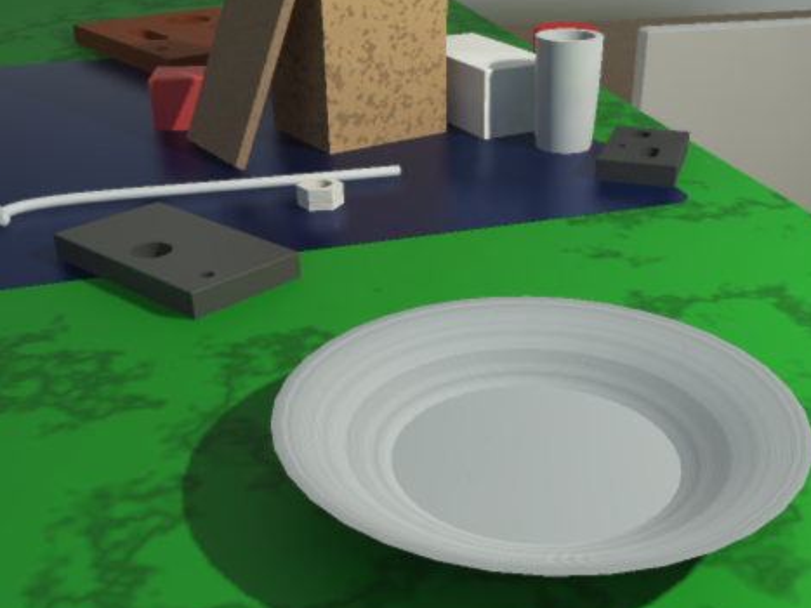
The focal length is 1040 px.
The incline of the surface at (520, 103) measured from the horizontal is 90°.
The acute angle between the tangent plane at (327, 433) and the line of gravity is 59°.
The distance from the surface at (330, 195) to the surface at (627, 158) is 6.1 inches.
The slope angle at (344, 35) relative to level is 90°.
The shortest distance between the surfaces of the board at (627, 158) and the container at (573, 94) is 0.5 inches.
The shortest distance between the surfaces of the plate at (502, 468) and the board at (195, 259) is 3.2 inches.
